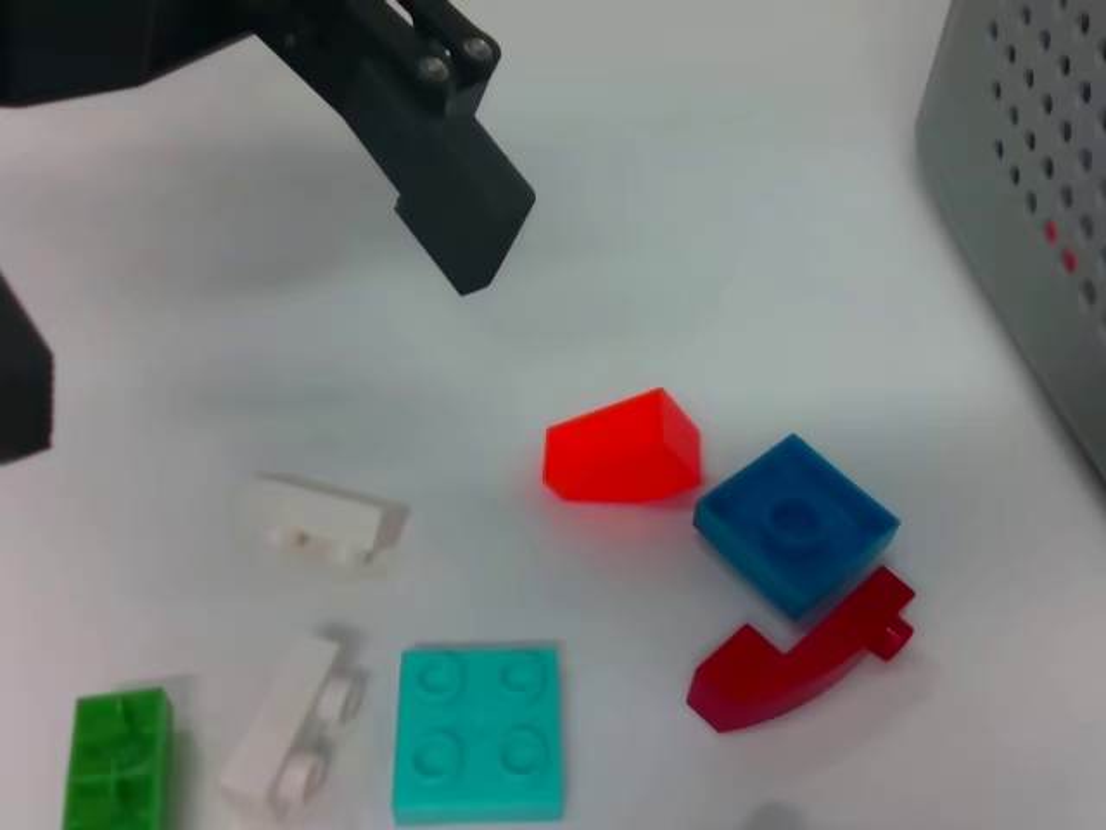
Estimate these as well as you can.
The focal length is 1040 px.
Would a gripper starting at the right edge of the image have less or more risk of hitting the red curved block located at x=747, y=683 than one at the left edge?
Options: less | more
more
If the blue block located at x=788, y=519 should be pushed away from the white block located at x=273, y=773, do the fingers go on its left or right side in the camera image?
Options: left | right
left
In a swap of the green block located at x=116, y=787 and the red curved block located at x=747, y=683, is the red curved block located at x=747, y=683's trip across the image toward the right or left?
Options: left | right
left
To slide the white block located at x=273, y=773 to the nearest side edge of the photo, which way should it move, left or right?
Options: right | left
left
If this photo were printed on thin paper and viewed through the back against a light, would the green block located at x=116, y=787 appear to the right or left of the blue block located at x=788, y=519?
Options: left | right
right
